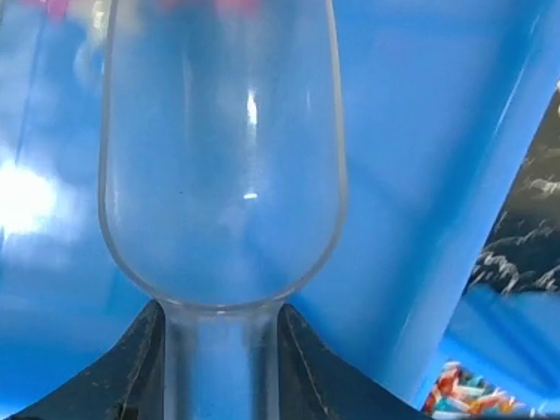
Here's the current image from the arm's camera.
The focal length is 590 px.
Of the two, the spot at 550,270 and the spot at 279,347, which one is farther back? spot at 550,270
Of the two, the spot at 514,234 and the spot at 76,376, which one is farther back? spot at 514,234
Of the two, the spot at 486,270 and the spot at 170,340, which one is farther back? spot at 486,270
From where this photo was taken, how far away is the spot at 530,347? Use centimeters. Just the number. 38.1
